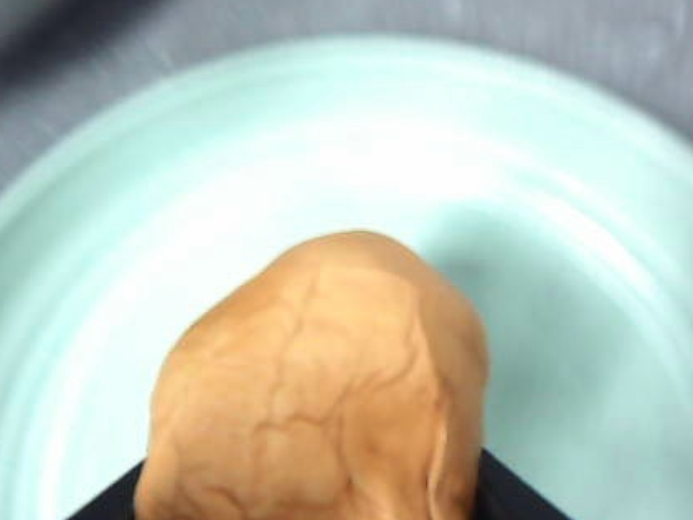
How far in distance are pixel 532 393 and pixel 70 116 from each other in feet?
0.467

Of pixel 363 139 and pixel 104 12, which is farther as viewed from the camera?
pixel 104 12

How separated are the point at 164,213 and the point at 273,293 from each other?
0.292 feet

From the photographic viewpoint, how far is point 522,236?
6.66 inches

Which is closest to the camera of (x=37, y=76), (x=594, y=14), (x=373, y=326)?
(x=373, y=326)

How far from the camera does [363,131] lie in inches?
6.92

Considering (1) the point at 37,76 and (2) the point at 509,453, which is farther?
(1) the point at 37,76

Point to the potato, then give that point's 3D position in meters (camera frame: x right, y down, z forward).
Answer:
(320, 466), at (-0.003, 0.024, 0.087)

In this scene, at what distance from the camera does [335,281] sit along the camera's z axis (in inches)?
3.90

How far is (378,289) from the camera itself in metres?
0.099

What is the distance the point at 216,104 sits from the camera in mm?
174

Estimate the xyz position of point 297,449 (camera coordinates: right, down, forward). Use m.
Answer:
(-0.006, 0.023, 0.088)

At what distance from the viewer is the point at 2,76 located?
0.701 feet

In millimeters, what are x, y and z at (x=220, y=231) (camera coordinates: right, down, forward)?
(-31, -7, 180)

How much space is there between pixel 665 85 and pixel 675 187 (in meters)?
0.041

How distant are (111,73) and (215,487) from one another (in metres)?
0.153

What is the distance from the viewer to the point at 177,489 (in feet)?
0.293

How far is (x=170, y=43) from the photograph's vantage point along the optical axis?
0.681 ft
